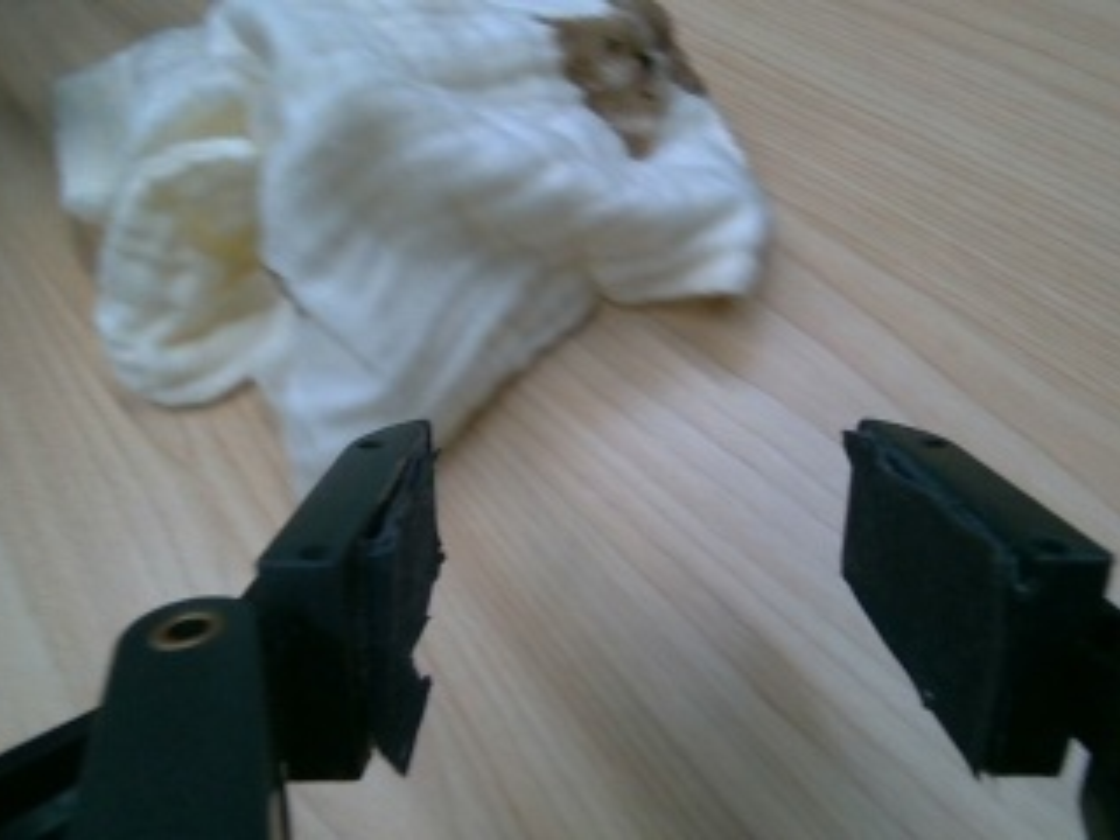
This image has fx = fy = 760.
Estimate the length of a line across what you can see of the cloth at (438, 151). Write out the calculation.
Real size ≈ 13.9 cm
Edges: (97, 279), (687, 59)
Size in the image = sqrt((687 - 97)^2 + (279 - 59)^2) = 630 px
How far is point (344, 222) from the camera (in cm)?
14.2
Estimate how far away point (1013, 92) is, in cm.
19.1
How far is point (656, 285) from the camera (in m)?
0.16
